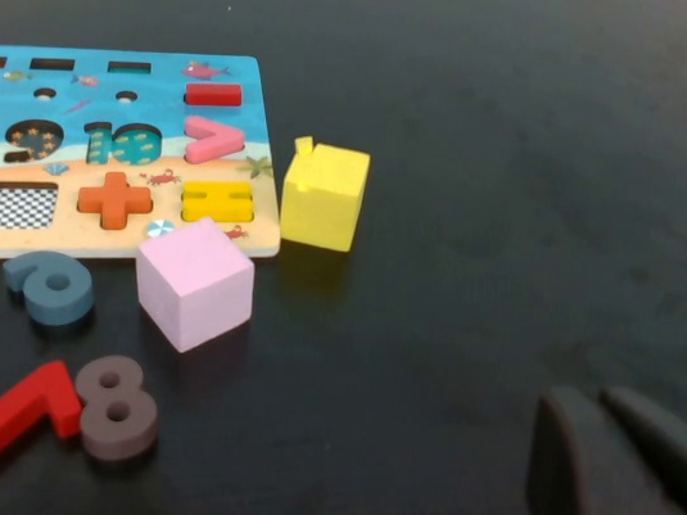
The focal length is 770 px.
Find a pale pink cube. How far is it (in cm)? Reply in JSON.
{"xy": [197, 278], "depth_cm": 26.8}
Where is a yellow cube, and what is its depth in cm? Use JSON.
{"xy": [325, 181], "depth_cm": 32.1}
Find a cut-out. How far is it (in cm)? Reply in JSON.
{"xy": [10, 206], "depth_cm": 33.1}
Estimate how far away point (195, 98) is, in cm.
40.6
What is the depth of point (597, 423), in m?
0.098
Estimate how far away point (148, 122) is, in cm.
39.1
